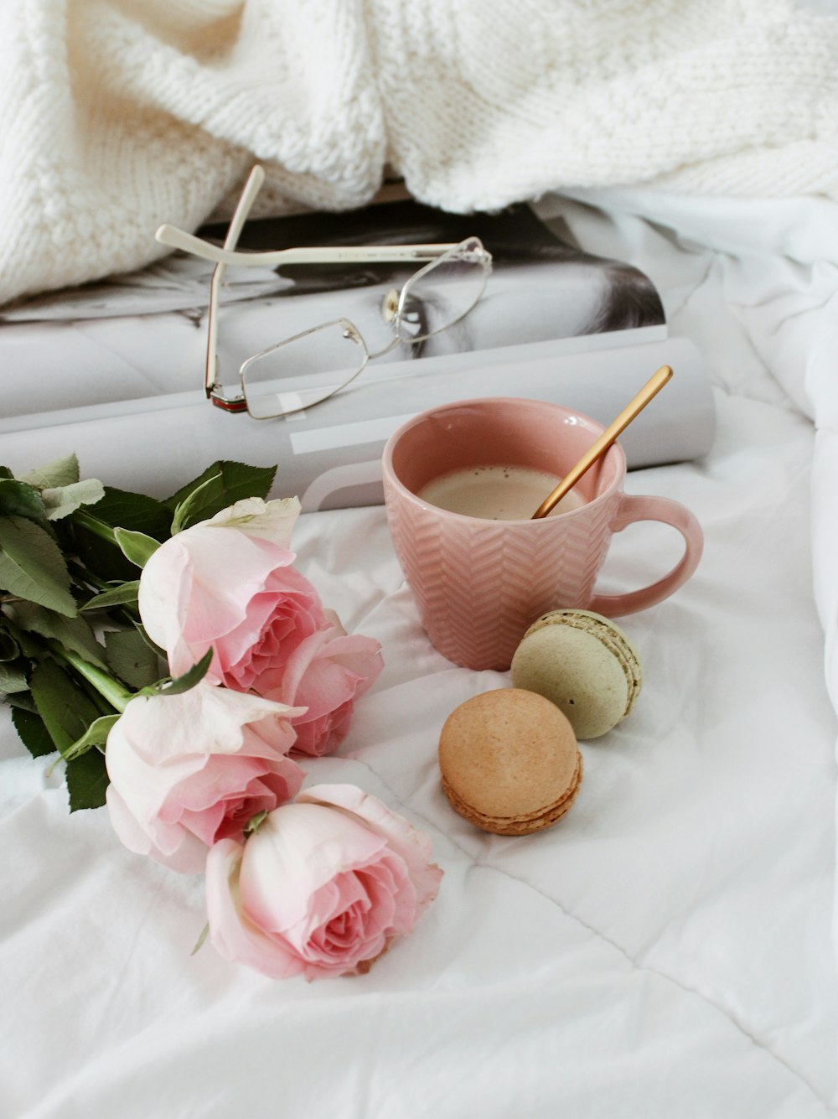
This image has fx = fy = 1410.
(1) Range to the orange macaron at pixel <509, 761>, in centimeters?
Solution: 44.4 centimeters
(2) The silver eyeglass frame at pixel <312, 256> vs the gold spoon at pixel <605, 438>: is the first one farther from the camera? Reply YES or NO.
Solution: YES
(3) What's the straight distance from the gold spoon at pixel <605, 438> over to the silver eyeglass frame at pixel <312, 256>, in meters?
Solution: 0.208 meters
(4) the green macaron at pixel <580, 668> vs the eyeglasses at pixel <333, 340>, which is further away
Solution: The eyeglasses
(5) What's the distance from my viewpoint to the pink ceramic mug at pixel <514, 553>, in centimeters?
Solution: 47.3 centimeters
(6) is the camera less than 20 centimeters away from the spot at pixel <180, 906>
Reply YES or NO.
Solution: NO
